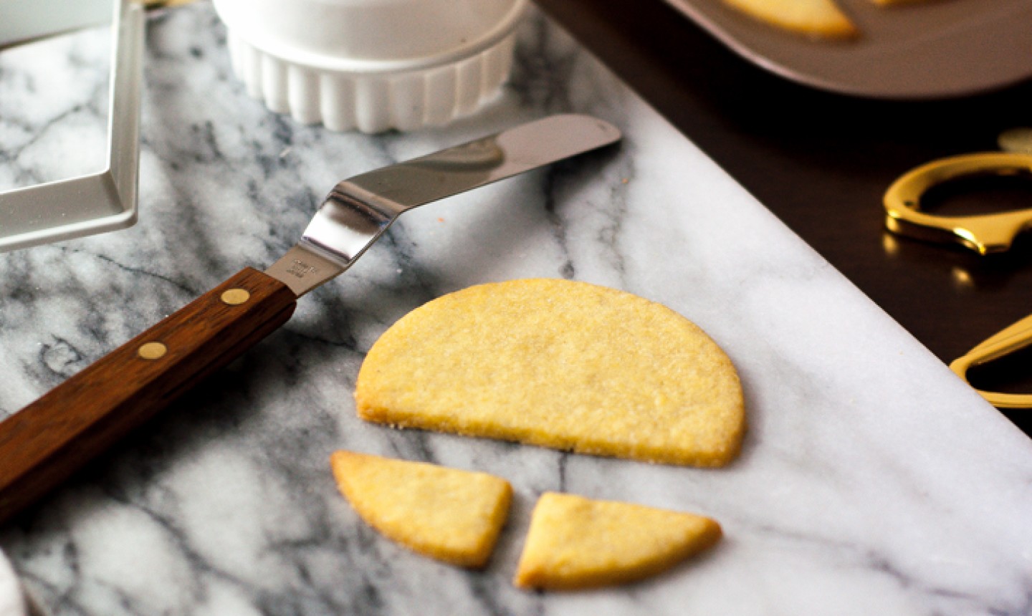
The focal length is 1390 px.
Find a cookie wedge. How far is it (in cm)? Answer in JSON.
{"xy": [606, 542], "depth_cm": 35.3}
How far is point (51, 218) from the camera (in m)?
0.415
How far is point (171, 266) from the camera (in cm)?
43.3
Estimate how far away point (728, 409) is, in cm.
38.5
